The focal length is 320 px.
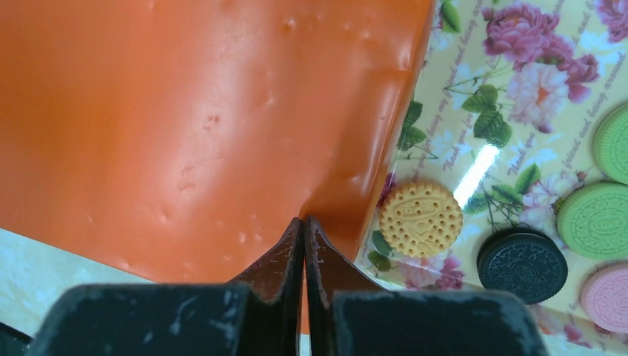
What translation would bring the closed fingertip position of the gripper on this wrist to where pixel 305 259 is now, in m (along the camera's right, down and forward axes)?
(0.001, 0.006, -0.042)

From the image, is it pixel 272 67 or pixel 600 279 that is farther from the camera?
pixel 600 279

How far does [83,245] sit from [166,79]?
112 millimetres

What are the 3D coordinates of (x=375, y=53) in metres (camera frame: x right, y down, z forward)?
(0.023, -0.047, 0.119)

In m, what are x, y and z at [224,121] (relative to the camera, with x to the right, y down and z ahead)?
(-0.040, -0.026, 0.141)

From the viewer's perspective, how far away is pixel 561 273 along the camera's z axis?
0.183 meters

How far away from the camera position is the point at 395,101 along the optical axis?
0.122 metres

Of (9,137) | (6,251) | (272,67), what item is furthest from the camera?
(6,251)

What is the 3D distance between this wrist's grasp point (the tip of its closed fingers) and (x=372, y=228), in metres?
0.075

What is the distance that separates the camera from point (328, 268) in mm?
88

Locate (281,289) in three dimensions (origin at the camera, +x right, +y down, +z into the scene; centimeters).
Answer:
(-0.7, 2.4, 7.0)

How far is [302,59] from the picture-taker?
0.127 metres

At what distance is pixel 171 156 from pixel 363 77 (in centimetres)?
9.6

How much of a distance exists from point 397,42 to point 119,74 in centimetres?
12.6

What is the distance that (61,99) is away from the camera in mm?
160

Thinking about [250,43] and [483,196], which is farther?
[483,196]

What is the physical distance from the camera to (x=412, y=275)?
0.689ft

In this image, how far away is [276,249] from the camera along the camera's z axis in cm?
10.2

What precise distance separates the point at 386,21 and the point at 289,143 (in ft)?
0.195

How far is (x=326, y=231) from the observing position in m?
0.141

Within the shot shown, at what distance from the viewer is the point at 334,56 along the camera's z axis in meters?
0.123

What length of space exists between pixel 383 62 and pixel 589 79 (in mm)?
131

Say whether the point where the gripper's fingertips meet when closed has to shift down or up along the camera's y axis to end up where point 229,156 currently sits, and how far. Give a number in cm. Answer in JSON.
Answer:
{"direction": "up", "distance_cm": 3.1}

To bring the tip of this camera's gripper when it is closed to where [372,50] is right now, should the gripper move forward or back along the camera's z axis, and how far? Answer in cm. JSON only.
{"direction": "back", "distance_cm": 3.0}

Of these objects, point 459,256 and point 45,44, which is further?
point 459,256

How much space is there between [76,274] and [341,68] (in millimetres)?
298

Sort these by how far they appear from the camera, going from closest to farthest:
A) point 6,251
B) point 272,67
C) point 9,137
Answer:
1. point 272,67
2. point 9,137
3. point 6,251
